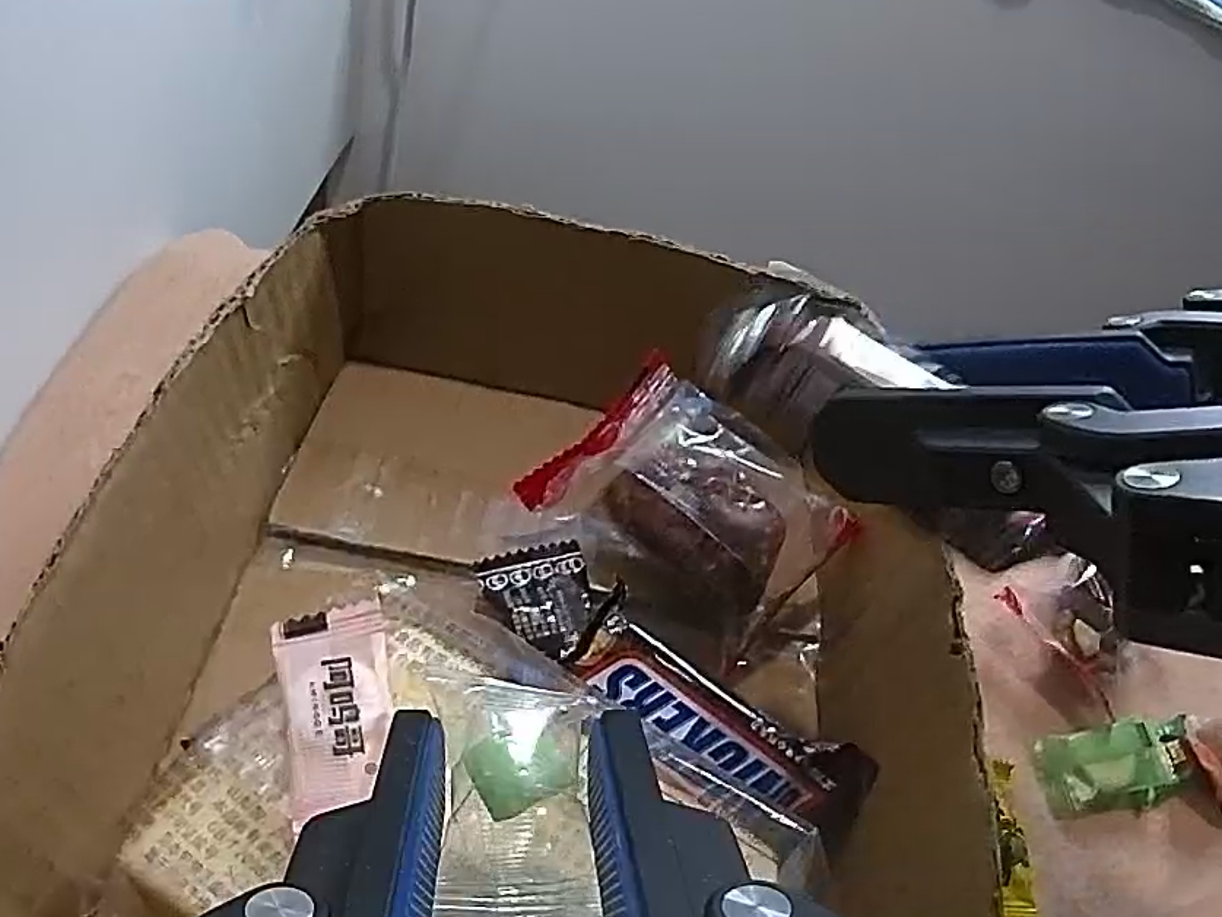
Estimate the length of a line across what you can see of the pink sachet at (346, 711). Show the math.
True size ≈ 1.9 cm
Opposite edges: (284, 718), (392, 706)
Size in pixels = √((392 − 284)² + (718 − 706)²) = 109 px
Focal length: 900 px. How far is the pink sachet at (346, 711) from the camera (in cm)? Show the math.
Depth = focal length × true size ÷ size in pixels = 900 × 1.9 ÷ 109 = 15.7 cm
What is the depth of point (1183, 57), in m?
0.545
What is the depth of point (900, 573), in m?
0.199
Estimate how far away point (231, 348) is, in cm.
21.3
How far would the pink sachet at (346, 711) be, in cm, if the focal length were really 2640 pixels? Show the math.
Depth = focal length × true size ÷ size in pixels = 2640 × 1.9 ÷ 109 = 46.0 cm
